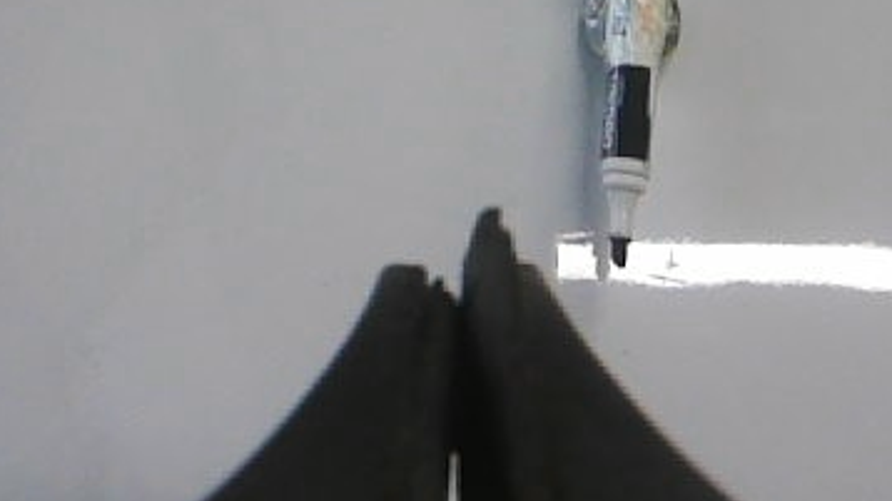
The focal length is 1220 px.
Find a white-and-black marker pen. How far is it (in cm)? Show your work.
Location: (631, 8)
Opposite edges: (592, 42), (674, 46)
Span in pixels = √((674 - 592)² + (46 - 42)²) = 82 px
True span ≈ 2.6 cm
Distance = focal length · true span / span in pixels = 1220 · 2.6 / 82 = 38.7 cm
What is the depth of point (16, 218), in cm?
38.1
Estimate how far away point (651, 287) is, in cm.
37.6
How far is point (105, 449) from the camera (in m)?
0.363
